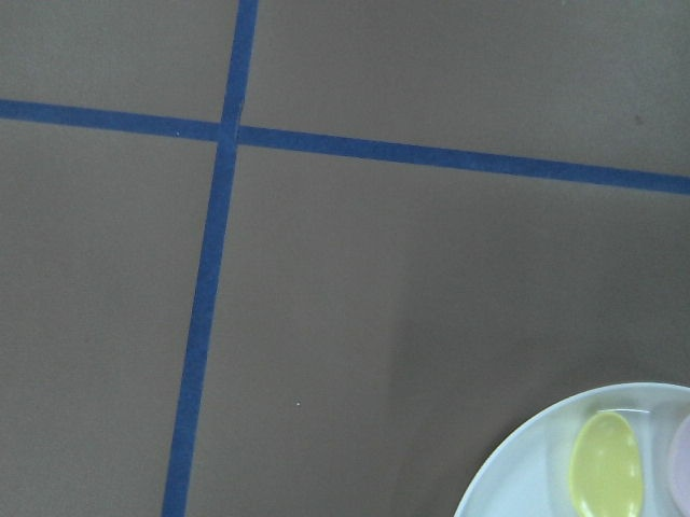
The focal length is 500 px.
measured depth of the spot at pixel (686,494) ... 22.5 cm
depth at the spot at pixel (271,490) ... 22.8 cm
the spot at pixel (179,451) camera distance ... 22.9 cm
the spot at pixel (176,355) range from camera ... 23.5 cm
